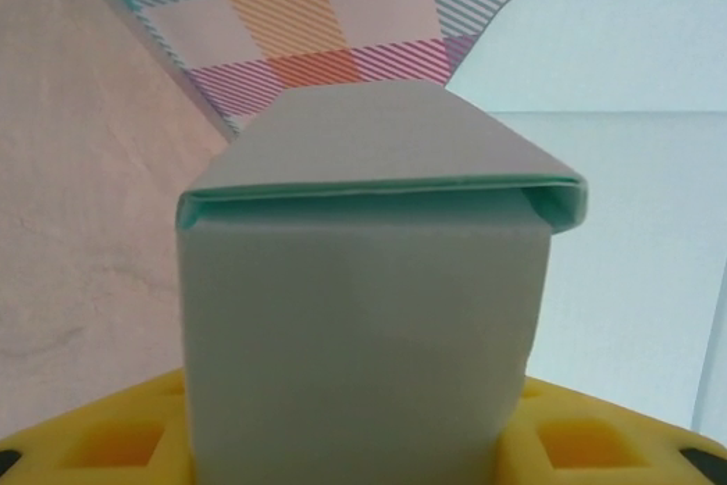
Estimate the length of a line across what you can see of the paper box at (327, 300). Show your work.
Physical span ≈ 4.0 cm
Edges: (182, 300), (540, 300)
Span in the image = 540 - 182 = 358 px
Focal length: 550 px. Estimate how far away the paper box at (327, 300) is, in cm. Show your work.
Depth = focal length × physical span / span in the image = 550 × 4.0 / 358 = 6.1 cm
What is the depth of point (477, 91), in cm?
17.4
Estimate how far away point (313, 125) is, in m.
0.088
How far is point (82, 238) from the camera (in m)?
0.414
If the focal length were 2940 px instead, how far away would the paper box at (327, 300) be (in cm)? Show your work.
Depth = focal length × physical span / span in the image = 2940 × 4.0 / 358 = 32.8 cm
